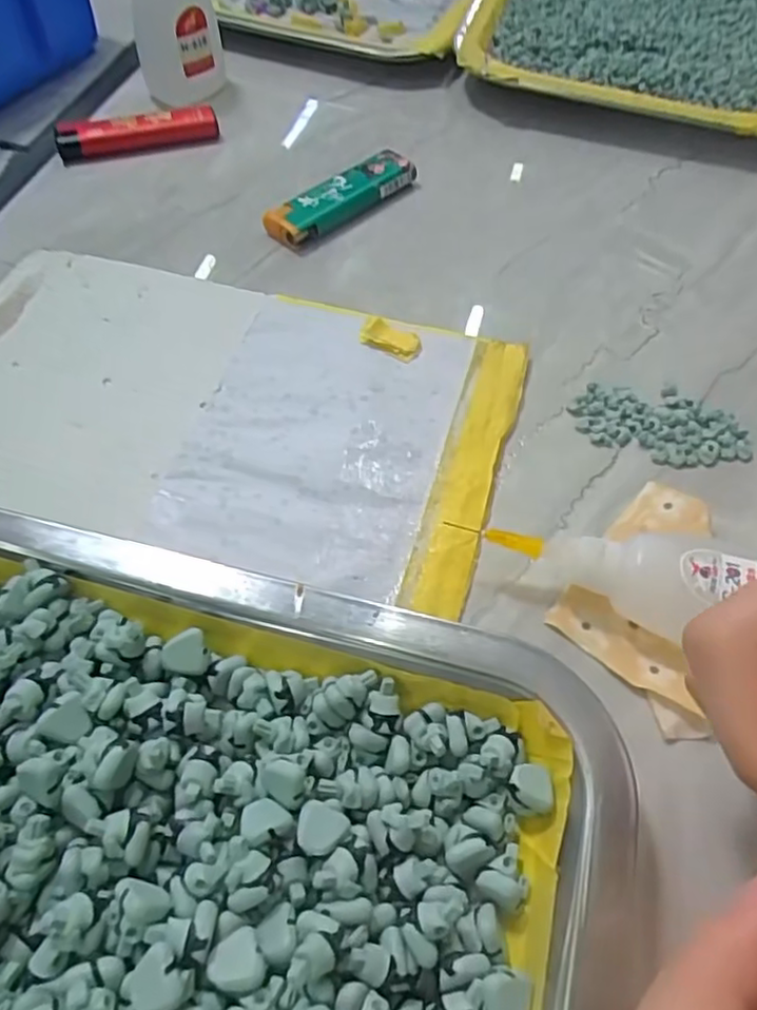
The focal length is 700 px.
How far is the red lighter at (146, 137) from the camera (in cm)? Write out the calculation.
Endpoints: (55, 144), (218, 124)
Real span ≈ 8.3 cm
Span in the image = √((218 - 55)² + (144 - 124)²) = 164 px
Distance from the camera = focal length · real span / span in the image = 700 · 8.3 / 164 = 35.4 cm
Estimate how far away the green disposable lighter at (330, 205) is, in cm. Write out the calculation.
Endpoints: (269, 237), (411, 161)
Real span ≈ 7.5 cm
Span in the image = √((411 - 269)² + (237 - 161)²) = 161 px
Distance from the camera = focal length · real span / span in the image = 700 · 7.5 / 161 = 32.6 cm
